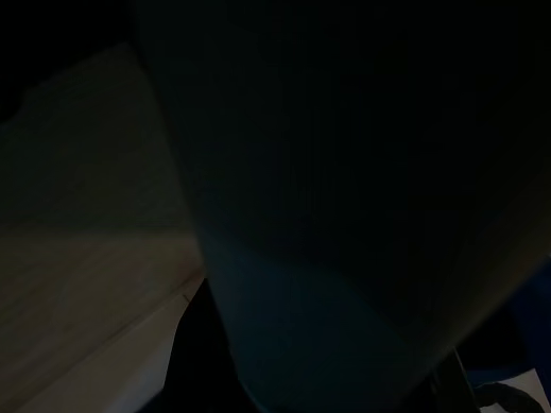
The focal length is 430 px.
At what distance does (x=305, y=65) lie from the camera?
1.64 inches

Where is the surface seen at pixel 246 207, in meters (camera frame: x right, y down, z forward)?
(-0.003, 0.000, 0.050)

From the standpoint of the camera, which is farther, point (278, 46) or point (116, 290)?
point (116, 290)

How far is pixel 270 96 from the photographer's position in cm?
4.3

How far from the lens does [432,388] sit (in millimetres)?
64

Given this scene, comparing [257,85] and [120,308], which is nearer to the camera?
[257,85]

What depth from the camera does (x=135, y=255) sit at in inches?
35.55

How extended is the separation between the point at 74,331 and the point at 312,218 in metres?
0.883

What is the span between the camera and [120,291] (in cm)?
85.1

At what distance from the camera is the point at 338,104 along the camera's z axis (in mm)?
42

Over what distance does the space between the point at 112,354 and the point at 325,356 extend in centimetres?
81.4

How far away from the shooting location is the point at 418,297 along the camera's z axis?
5.2 cm

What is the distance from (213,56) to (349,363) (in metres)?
0.043

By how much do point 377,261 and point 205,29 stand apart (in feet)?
0.103

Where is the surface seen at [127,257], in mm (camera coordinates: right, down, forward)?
(-313, 107, 901)

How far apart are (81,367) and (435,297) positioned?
845 mm

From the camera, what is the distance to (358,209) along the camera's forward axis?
4.7 centimetres

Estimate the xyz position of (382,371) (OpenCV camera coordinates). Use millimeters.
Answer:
(15, 23, 59)

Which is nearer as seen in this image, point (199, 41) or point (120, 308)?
point (199, 41)

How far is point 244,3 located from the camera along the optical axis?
0.041 metres
